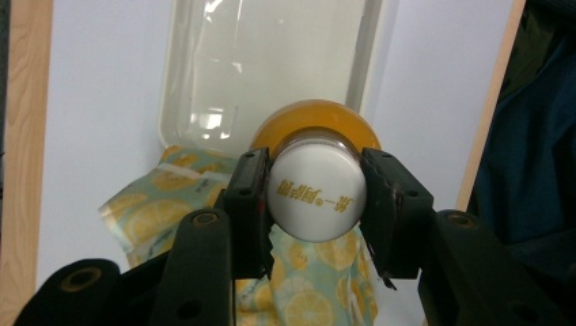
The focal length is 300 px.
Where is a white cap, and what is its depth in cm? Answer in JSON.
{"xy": [317, 184], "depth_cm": 9.0}
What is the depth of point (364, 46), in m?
0.311
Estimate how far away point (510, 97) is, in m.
0.358
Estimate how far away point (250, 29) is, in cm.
32.1
